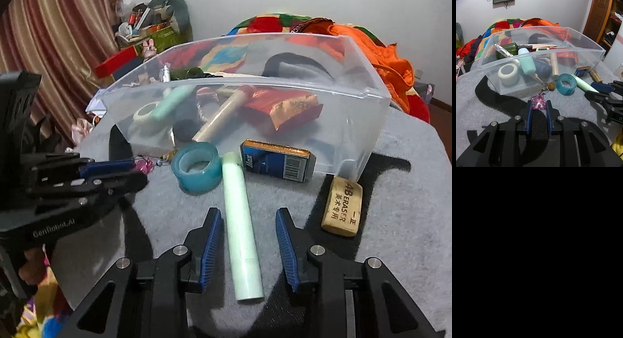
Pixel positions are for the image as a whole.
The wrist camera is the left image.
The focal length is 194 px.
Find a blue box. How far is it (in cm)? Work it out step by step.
Location: (276, 161)
Endpoints: (241, 155), (314, 168)
Size in the image = sqrt((314 - 241)**2 + (168 - 155)**2) = 74 px
Physical size ~ 5.3 cm
Distance from the camera = focal length * physical size / size in the image = 194 * 5.3 / 74 = 13.9 cm
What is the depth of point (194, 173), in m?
0.137
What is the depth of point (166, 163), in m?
0.171
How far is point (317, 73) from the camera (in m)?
0.219
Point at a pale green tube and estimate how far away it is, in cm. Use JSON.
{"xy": [241, 224], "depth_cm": 11.1}
